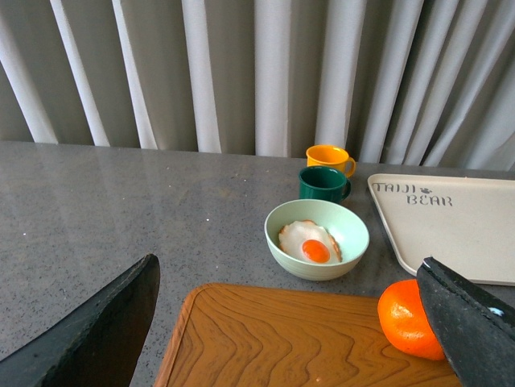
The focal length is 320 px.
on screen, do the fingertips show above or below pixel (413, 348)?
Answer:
Above.
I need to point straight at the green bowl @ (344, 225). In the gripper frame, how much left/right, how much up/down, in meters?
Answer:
Right 0.110 m, down 0.181 m.
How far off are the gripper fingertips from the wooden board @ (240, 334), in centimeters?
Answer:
24.9 cm.
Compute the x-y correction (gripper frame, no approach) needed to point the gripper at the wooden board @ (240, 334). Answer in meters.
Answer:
Left 0.025 m, down 0.209 m.
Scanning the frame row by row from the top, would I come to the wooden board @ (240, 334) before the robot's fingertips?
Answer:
No.
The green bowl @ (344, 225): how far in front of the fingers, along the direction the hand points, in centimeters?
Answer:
28.3 cm.
